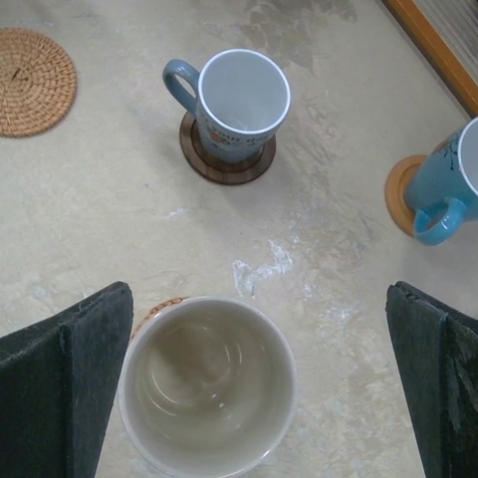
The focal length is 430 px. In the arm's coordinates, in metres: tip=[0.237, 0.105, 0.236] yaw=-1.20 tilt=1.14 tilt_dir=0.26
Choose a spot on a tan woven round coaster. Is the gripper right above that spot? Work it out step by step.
Tan woven round coaster: pixel (14, 75)
Where the gripper would land: (222, 313)
Offset right in the picture: about -0.166 m
Offset up in the picture: about 0.207 m
Picture right, in the arm's axes = (cos(yaw), sin(yaw)) = (cos(-1.20), sin(-1.20)) = (0.362, -0.932)
Picture up, in the arm's axes = (-sin(yaw), cos(yaw)) = (0.932, 0.362)
Move = offset right * picture right + offset up * picture up = -0.166 * (0.362, -0.932) + 0.207 * (0.932, 0.362) = (0.133, 0.230) m
Target = tip + move = (0.237, 0.105) + (0.133, 0.230) = (0.370, 0.335) m
Distance to move = sqrt(0.133^2 + 0.230^2) = 0.266 m
Lined up (within 0.02 m)? 0.266 >= 0.02, so no
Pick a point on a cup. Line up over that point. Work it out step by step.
Cup: pixel (239, 105)
Where the gripper would land: (222, 313)
Offset right in the picture: about 0.017 m
Offset up in the picture: about 0.163 m
Picture right, in the arm's axes = (cos(yaw), sin(yaw)) = (cos(-1.20), sin(-1.20)) = (0.362, -0.932)
Picture up, in the arm's axes = (-sin(yaw), cos(yaw)) = (0.932, 0.362)
Move = offset right * picture right + offset up * picture up = 0.017 * (0.362, -0.932) + 0.163 * (0.932, 0.362) = (0.158, 0.043) m
Target = tip + move = (0.237, 0.105) + (0.158, 0.043) = (0.395, 0.148) m
Distance to move = sqrt(0.158^2 + 0.043^2) = 0.164 m
Lined up already (within 0.02 m)? 0.164 >= 0.02, so no
